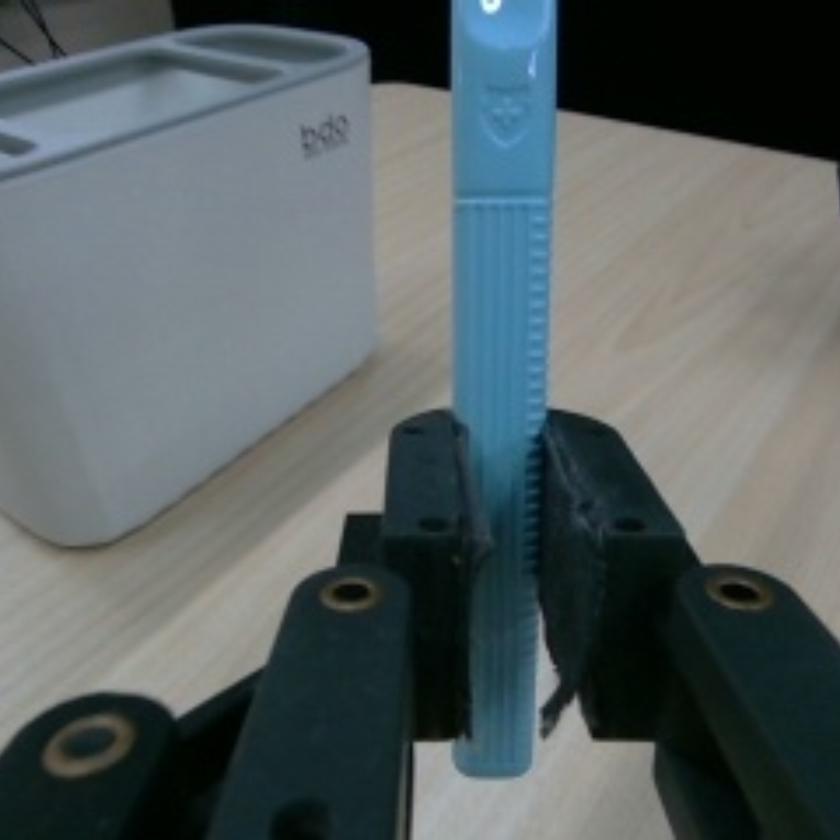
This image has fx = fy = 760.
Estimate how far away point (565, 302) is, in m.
0.341
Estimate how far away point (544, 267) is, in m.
0.083
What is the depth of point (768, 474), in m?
0.250
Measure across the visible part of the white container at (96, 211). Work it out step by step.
Real span ≈ 13.4 cm
Opposite edges: (64, 61), (168, 501)
Span in pixels = √((168 - 64)² + (501 - 61)²) = 452 px
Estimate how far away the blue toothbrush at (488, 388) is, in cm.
8.4
